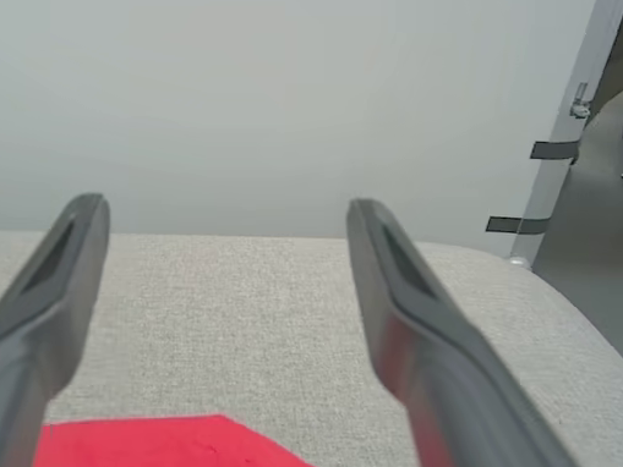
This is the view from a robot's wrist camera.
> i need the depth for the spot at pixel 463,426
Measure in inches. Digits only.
2.9
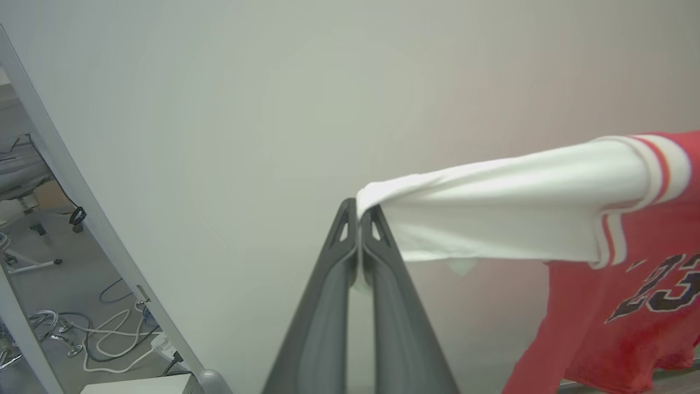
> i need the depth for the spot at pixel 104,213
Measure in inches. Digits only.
12.6
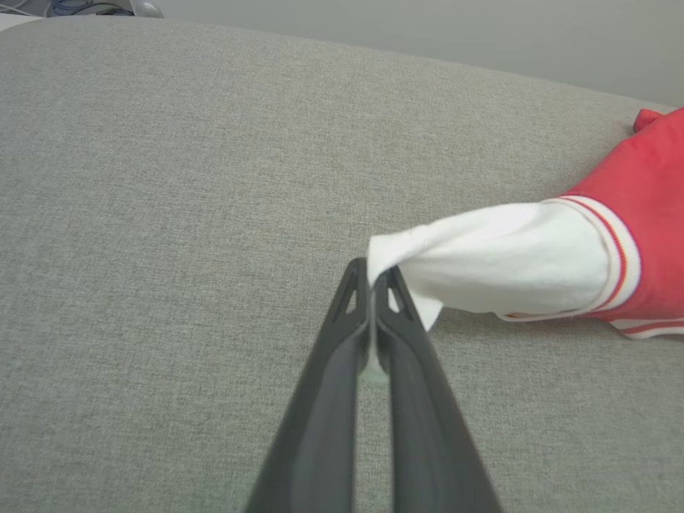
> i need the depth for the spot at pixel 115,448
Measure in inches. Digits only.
5.9
